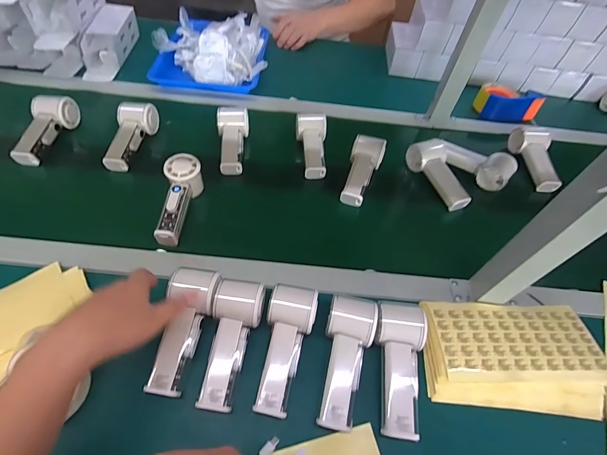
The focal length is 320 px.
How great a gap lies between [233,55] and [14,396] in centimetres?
74.9

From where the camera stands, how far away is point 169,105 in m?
0.674

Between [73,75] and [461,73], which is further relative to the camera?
[73,75]

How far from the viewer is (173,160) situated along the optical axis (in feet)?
1.738

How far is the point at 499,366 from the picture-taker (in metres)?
0.404

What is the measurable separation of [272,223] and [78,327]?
14.12 inches

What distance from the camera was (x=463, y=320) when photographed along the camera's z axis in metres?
0.439

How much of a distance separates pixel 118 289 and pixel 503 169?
0.657 m

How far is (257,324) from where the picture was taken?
413mm

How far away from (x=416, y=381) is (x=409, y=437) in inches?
2.30

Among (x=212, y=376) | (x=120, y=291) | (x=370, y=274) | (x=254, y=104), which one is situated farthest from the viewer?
(x=254, y=104)

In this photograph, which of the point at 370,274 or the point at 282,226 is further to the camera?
the point at 282,226

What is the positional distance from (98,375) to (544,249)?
1.774ft

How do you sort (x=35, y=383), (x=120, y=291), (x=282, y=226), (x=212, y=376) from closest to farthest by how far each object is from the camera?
1. (x=35, y=383)
2. (x=120, y=291)
3. (x=212, y=376)
4. (x=282, y=226)

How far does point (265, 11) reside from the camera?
1.121 metres

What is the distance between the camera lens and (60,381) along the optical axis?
258 millimetres

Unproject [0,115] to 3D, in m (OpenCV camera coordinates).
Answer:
(-0.653, -0.242, 0.688)

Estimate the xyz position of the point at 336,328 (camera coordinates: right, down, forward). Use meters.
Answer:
(0.042, 0.127, 0.401)

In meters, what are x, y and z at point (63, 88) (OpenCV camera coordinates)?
(-0.563, -0.325, 0.748)

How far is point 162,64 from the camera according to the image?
773mm

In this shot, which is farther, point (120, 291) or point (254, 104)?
point (254, 104)

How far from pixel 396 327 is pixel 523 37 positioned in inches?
31.54

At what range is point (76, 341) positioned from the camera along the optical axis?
0.880 ft
